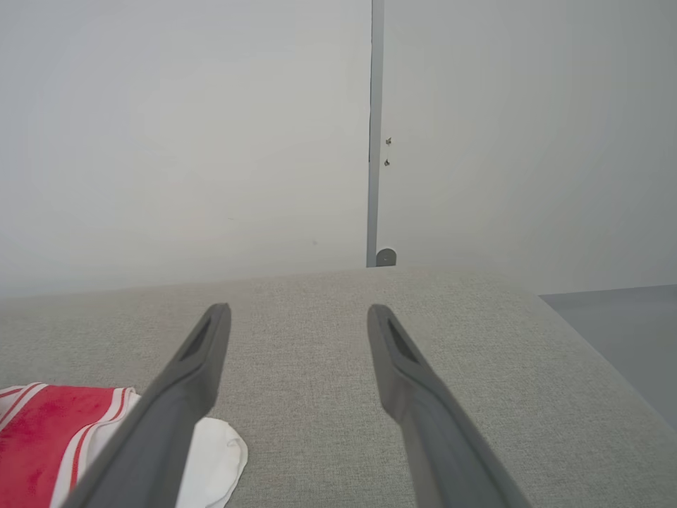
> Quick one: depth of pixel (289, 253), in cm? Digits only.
66.7
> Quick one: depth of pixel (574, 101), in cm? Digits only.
67.9
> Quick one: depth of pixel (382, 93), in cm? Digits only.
60.6
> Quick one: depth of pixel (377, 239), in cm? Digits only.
74.8
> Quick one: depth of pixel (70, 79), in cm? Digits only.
47.2
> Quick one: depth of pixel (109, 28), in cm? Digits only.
45.7
